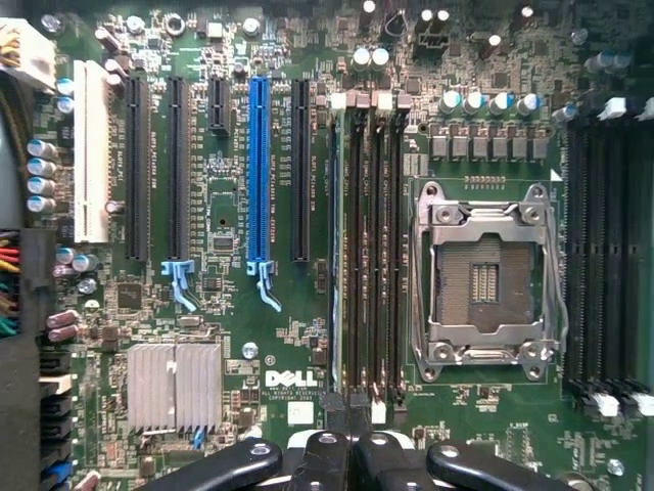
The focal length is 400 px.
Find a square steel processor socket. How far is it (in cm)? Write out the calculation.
Position in the image: (483, 277)
Edges: (485, 202), (487, 365)
Apparent span = √((487 − 485)² + (365 − 202)²) = 163 px
Physical span ≈ 8.4 cm
Distance from the camera = focal length × physical span ÷ apparent span = 400 × 8.4 ÷ 163 = 20.6 cm
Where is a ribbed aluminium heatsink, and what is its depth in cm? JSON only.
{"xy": [174, 385], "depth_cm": 19.9}
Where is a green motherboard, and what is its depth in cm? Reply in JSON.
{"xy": [225, 215], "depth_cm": 20.5}
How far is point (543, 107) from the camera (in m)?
0.209
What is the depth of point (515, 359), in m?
0.206
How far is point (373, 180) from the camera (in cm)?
20.5
